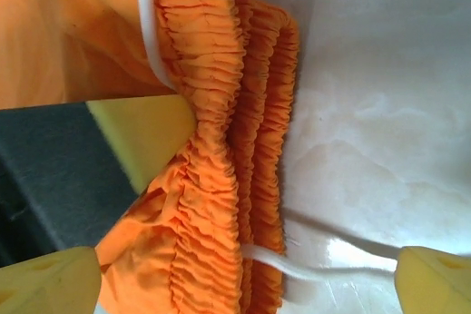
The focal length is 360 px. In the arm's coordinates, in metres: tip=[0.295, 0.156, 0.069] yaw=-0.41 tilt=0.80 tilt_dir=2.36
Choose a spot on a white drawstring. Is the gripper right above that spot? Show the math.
White drawstring: pixel (148, 8)
Going straight down, the gripper lands at: (354, 201)
Gap right in the picture ≈ -0.062 m
Gap up in the picture ≈ 0.072 m
Picture right, in the arm's axes = (cos(yaw), sin(yaw)) = (cos(-0.41), sin(-0.41)) = (0.917, -0.399)
Picture up, in the arm's axes = (-sin(yaw), cos(yaw)) = (0.399, 0.917)
Move = gap right × picture right + gap up × picture up = -0.062 × (0.917, -0.399) + 0.072 × (0.399, 0.917) = (-0.028, 0.091) m
Goal = tip + move = (0.295, 0.156) + (-0.028, 0.091) = (0.267, 0.247) m
Length of the move = √((-0.028)² + 0.091²) = 0.095 m
Lined up (within 0.02 m)? 0.095 ≥ 0.02, so no
